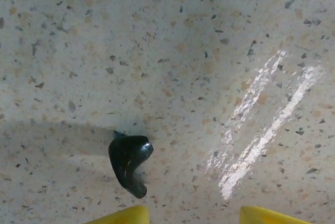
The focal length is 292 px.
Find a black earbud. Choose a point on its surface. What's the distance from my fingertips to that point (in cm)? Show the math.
Where the fingertips would meet: at (194, 220), depth: about 9.3 cm
Black earbud: at (130, 162), depth: about 11.0 cm
Forward = object depth - fingertip depth = 11.0 - 9.3 = 1.7 cm
Right of the fingertips: about -2.4 cm
Down from the fingertips: about -1.6 cm
Total distance = sqrt(forward^2 + right^2 + down^2) = sqrt(1.7^2 + (-2.4)^2 + (-1.6)^2) = 3.3 cm
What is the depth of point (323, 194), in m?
0.134
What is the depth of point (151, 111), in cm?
10.8
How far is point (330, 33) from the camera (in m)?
0.096
